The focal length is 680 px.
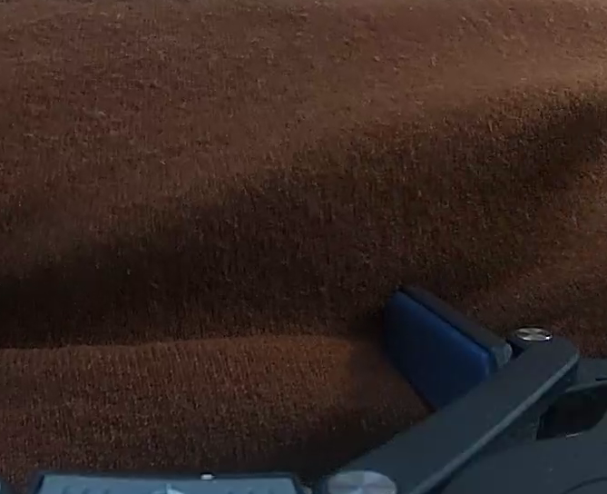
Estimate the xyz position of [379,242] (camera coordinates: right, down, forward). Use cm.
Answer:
(1.8, -0.1, 15.6)

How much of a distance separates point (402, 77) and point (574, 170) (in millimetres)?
58

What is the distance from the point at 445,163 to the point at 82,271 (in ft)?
0.311

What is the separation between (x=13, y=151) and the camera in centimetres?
14.8

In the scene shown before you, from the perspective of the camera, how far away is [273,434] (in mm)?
125

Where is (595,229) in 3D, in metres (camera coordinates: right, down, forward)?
(0.079, -0.002, 0.171)

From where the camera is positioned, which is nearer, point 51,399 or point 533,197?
point 51,399

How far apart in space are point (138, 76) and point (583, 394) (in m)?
0.139

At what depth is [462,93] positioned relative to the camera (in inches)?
7.43

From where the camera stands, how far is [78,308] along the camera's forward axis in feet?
0.430

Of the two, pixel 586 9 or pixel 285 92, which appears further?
pixel 586 9

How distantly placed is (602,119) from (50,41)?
0.552ft

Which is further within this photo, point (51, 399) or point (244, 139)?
point (244, 139)

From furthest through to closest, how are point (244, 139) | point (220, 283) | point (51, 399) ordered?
point (244, 139) → point (220, 283) → point (51, 399)

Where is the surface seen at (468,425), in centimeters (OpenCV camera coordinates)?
(2.0, 2.2, 7.8)

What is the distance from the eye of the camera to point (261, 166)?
0.160m

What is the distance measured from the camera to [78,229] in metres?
0.136

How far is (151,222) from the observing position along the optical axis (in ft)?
0.463

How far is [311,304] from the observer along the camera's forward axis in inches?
5.77

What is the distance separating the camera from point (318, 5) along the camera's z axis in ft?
0.712

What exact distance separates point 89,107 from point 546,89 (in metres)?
0.132

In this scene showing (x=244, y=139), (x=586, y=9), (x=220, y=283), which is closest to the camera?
(x=220, y=283)

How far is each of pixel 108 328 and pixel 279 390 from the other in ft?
0.120
